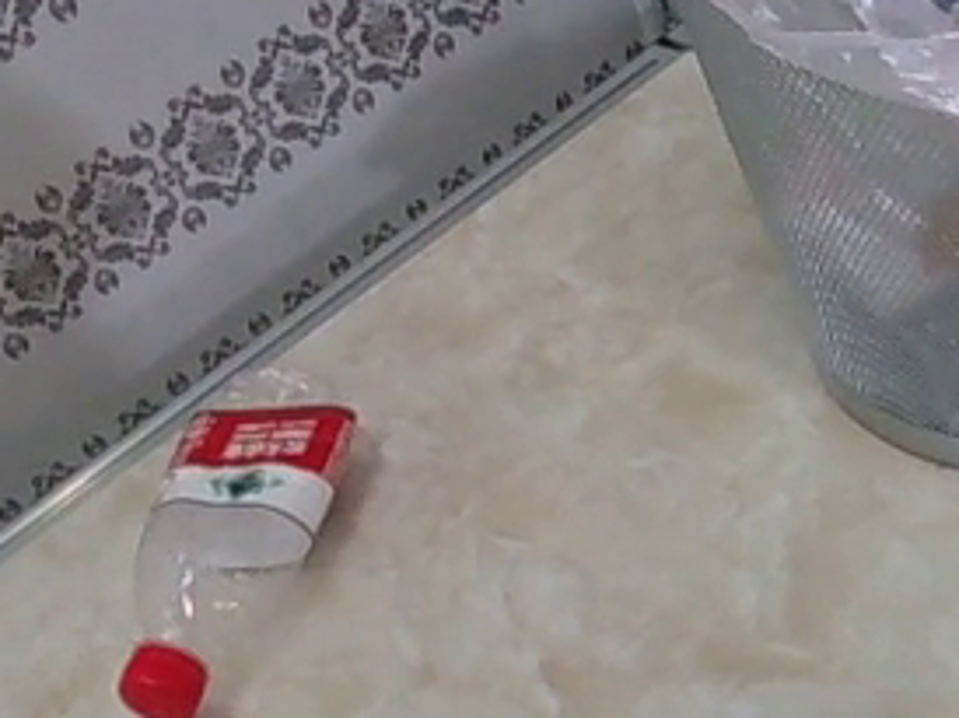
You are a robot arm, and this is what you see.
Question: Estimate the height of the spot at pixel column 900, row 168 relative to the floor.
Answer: 138 millimetres.

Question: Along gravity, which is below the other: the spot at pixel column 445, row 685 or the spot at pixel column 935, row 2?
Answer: The spot at pixel column 445, row 685.

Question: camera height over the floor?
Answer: 378 millimetres.

